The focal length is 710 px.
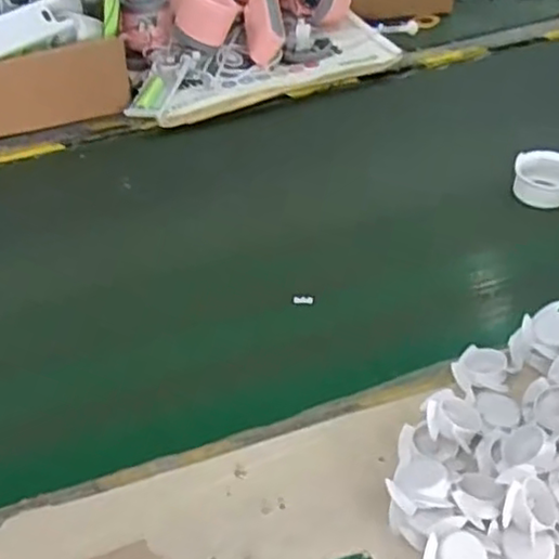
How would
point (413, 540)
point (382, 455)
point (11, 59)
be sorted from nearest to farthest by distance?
point (413, 540) < point (382, 455) < point (11, 59)

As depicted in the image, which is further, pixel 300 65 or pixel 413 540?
pixel 300 65

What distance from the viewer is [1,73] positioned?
0.703m

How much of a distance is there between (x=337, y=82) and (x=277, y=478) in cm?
51.0

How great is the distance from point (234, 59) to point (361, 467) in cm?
53.1

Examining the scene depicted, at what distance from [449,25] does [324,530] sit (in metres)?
0.687

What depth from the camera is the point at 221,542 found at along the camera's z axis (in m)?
0.398

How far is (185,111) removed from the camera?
2.460ft

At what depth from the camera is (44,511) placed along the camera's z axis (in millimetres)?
415

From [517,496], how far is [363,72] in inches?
21.32

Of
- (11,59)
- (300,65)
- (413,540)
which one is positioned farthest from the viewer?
(300,65)

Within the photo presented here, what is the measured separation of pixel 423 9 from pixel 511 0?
122mm

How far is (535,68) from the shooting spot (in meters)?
0.856

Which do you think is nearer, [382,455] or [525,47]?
[382,455]

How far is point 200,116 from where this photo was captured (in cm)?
75.7

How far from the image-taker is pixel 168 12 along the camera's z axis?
823 mm

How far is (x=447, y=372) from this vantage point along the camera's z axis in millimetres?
486

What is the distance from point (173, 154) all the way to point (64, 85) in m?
0.149

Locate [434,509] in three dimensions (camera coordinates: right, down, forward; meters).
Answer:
(0.086, 0.129, 0.398)

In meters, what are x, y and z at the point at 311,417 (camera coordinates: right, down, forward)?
(0.021, 0.092, 0.469)

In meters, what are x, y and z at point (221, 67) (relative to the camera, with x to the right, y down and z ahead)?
(-0.066, -0.234, 0.799)

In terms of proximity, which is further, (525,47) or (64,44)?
(525,47)

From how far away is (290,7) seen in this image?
857 millimetres
